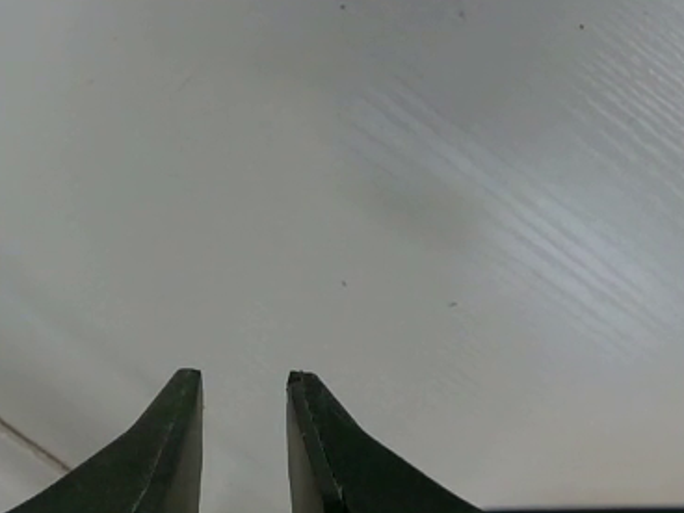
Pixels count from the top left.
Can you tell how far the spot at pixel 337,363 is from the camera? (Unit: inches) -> 12 inches.
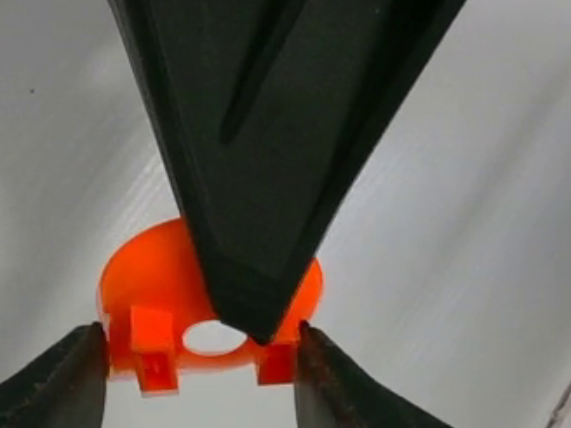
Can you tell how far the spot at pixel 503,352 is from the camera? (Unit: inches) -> 14 inches.
